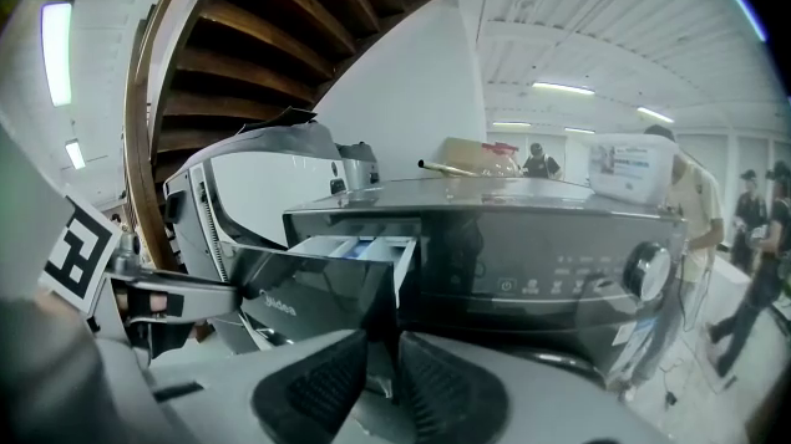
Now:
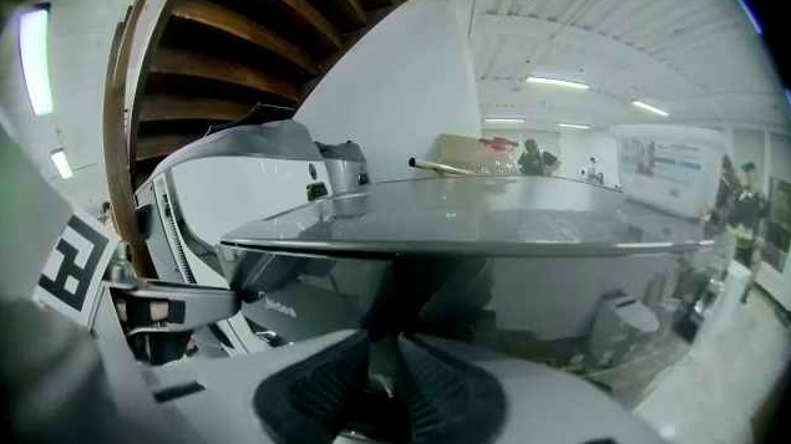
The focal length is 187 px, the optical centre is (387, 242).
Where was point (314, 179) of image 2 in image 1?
[335, 176]
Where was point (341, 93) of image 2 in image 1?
[354, 96]
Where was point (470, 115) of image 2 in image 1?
[476, 118]
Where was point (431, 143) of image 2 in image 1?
[438, 146]
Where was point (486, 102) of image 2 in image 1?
[493, 106]
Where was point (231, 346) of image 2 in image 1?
hidden
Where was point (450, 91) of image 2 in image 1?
[457, 96]
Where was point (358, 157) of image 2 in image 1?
[369, 157]
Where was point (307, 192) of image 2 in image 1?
[330, 186]
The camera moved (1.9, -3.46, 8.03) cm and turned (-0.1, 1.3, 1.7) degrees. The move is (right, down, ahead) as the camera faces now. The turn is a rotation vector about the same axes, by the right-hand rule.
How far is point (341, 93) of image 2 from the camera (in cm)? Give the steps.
Match in image 1: (354, 96)
Lens distortion: too large to triangulate
Estimated depth: about 122.8 cm
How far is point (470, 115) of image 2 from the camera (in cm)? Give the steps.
Match in image 1: (476, 118)
Lens distortion: too large to triangulate
Estimated depth: about 124.6 cm
